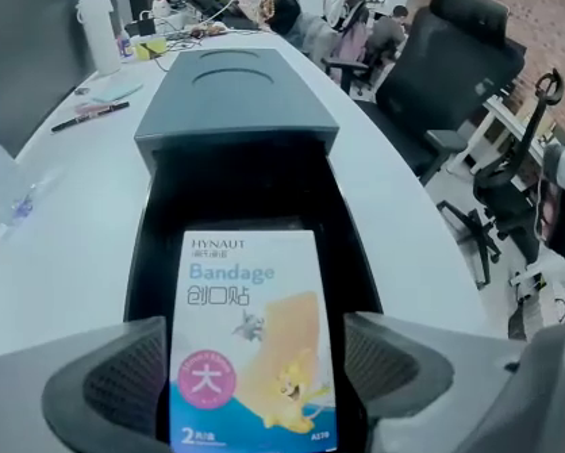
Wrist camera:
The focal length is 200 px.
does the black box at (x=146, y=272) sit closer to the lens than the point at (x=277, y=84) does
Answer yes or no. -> yes
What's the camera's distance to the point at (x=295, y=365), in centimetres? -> 9.8 centimetres
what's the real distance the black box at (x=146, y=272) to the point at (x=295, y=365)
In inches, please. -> 3.8 inches
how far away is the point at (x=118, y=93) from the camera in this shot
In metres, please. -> 0.259 metres
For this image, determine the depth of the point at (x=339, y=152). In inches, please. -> 9.4 inches
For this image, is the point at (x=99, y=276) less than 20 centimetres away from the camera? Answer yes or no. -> yes
